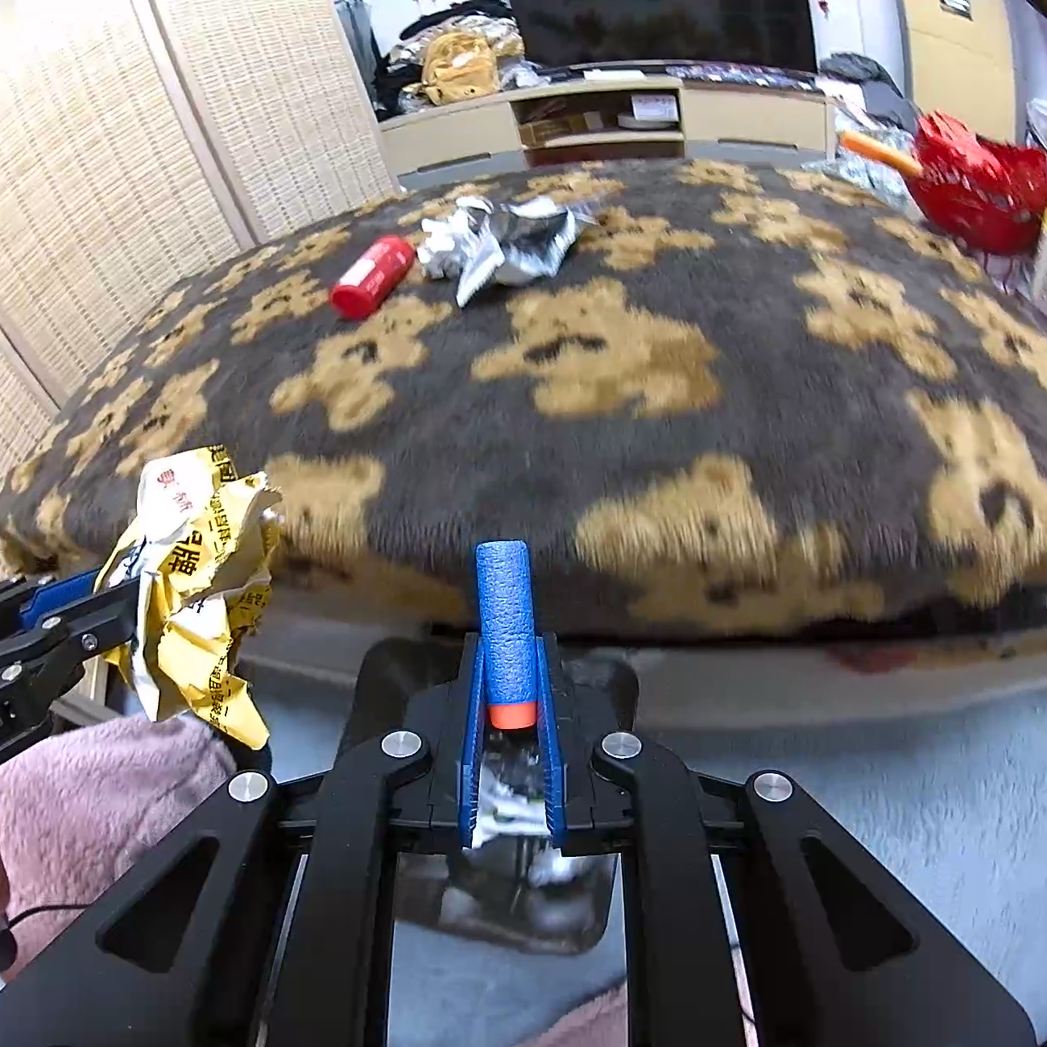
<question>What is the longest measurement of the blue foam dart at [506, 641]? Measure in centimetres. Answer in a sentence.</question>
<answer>Tip to tip, the blue foam dart at [506, 641] measures about 4.4cm.</answer>
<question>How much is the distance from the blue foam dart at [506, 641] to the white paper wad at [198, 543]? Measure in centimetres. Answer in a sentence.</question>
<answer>The real-world distance between the blue foam dart at [506, 641] and the white paper wad at [198, 543] is approximately 9.8cm.</answer>
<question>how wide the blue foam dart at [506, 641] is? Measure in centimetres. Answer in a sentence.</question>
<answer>For the blue foam dart at [506, 641], the width is 1.2cm.</answer>
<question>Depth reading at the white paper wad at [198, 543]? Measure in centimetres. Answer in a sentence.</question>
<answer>The distance between the camera and the white paper wad at [198, 543] comes out to 13.1cm.</answer>
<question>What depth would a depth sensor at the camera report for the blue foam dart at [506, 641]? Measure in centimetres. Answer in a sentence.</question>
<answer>From where the picture was taken, the blue foam dart at [506, 641] is about 11.0cm away.</answer>
